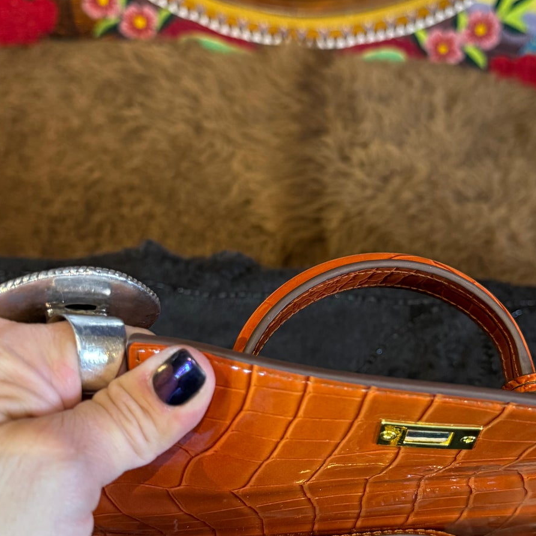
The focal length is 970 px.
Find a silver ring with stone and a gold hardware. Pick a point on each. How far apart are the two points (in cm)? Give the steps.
Silver ring with stone: pixel (83, 313), depth ~ 26.0 cm
Gold hardware: pixel (426, 434), depth ~ 27.8 cm
Gap in the image plane ~ 10.0 cm
Depth gap = 27.8 - 26.0 = 1.8 cm
Total distance = sqrt(gap in the image plane**2 + depth gap**2) = sqrt(10.0**2 + 1.8**2) = 10.2 cm
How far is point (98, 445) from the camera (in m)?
0.244
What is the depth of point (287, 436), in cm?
27.1
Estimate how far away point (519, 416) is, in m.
0.275
